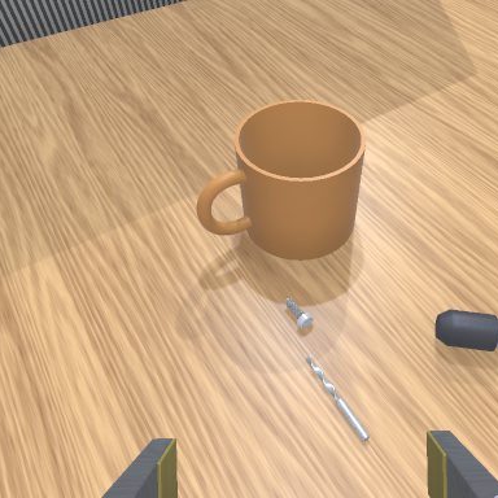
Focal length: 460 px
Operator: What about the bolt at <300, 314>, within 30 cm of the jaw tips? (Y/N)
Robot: Y
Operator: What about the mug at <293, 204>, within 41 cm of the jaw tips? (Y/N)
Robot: Y
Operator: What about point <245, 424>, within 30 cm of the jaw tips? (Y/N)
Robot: Y
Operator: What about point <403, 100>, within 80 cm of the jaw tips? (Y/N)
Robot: Y
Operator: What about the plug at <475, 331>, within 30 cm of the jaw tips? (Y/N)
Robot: Y
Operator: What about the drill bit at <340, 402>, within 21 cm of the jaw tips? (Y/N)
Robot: Y
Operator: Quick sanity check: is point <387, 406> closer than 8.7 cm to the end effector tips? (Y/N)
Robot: N
